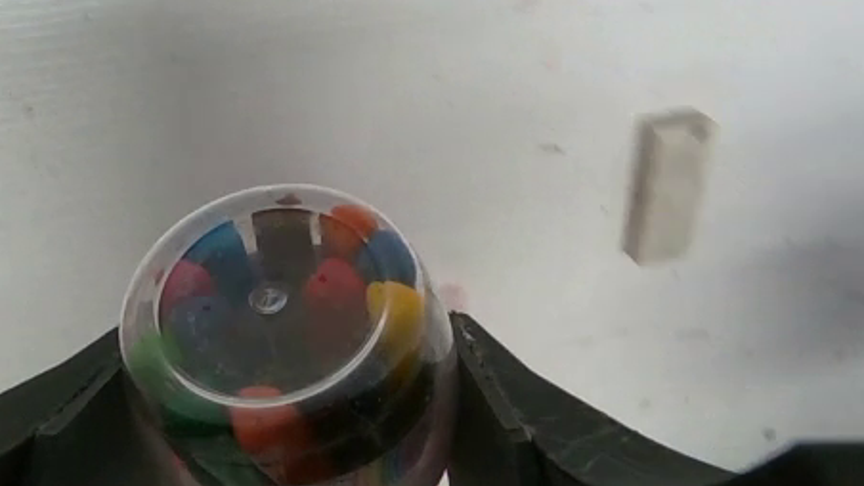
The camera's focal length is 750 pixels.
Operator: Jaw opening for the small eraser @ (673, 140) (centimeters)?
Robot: 2.5 cm
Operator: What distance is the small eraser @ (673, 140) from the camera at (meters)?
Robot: 0.243 m
